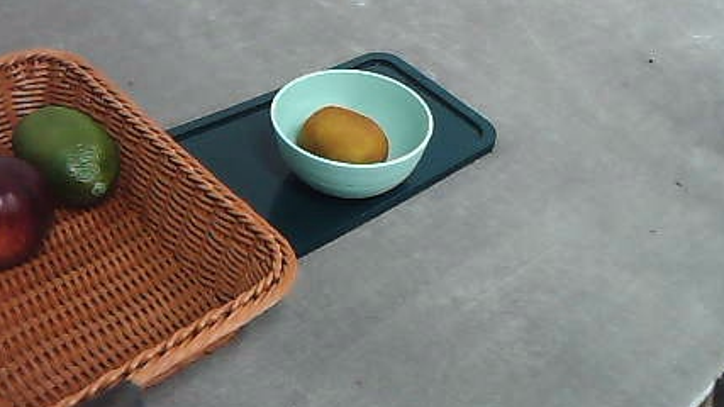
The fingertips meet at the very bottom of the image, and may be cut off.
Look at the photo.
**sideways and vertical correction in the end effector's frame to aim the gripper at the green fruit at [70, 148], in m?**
Left by 0.233 m, down by 0.064 m.

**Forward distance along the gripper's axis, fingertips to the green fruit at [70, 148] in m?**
0.374 m.

